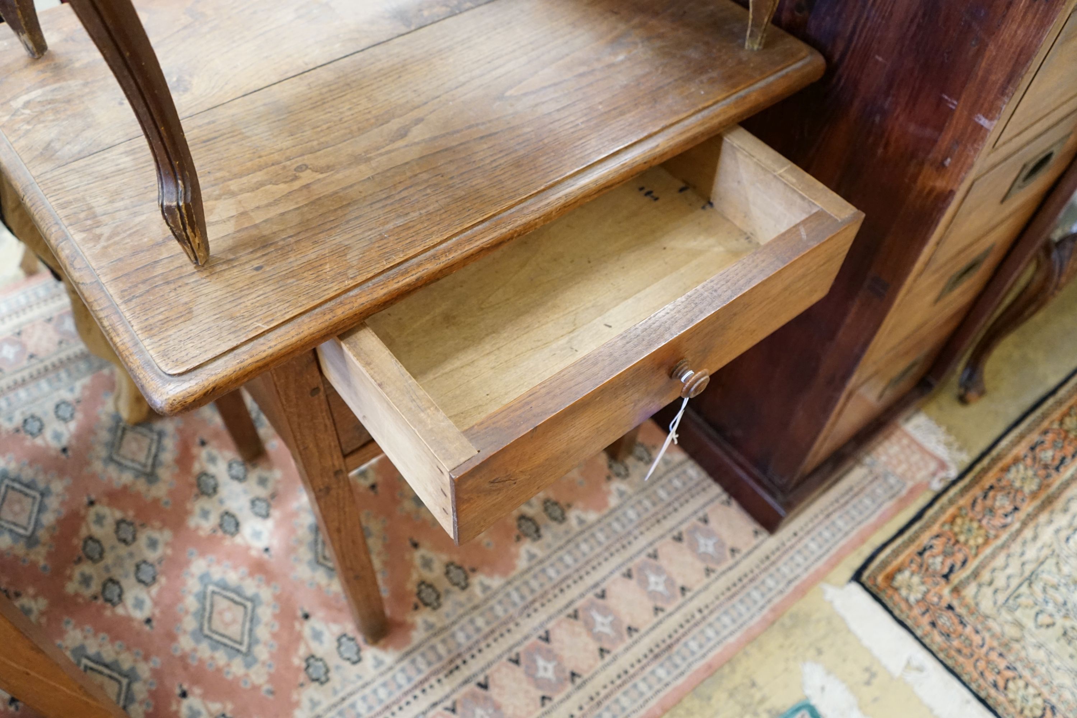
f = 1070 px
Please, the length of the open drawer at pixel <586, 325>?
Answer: 42.8 centimeters
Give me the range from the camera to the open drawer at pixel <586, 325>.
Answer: 92.0 centimeters
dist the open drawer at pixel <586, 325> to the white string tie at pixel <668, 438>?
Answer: 11.9 centimeters
